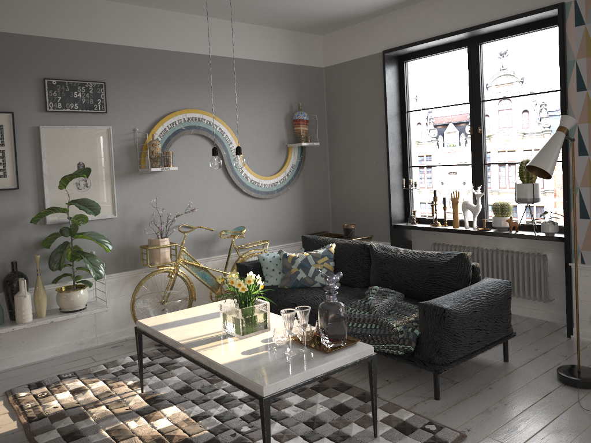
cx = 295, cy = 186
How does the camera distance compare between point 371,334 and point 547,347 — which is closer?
point 371,334

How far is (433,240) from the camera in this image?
538 cm

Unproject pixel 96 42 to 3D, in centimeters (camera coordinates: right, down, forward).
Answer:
(-172, -125, 443)

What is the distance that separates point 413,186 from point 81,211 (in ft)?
10.6

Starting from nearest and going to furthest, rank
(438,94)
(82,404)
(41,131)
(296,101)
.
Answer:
(82,404) → (41,131) → (296,101) → (438,94)

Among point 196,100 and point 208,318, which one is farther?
point 196,100

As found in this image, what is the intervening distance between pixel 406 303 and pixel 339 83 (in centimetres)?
308

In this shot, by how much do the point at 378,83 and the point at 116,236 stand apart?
306 cm

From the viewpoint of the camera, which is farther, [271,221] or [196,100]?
[271,221]

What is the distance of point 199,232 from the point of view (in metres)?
5.06

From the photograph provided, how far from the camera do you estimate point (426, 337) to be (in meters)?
3.12

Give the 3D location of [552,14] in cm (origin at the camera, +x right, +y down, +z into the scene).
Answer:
(206, -139, 411)

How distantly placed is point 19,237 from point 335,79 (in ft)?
12.0

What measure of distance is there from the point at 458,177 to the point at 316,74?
36.2 m

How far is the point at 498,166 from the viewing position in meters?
37.4

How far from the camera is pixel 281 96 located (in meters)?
5.70

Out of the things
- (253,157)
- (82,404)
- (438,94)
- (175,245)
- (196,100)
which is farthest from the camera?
(438,94)

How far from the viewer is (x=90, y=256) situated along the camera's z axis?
412cm

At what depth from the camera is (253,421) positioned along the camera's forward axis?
9.65 ft

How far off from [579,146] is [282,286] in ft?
8.68

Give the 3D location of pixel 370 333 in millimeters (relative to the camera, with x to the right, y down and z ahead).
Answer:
(498, 968, 3374)

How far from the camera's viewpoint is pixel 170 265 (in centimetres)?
484

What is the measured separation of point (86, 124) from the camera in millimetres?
4380
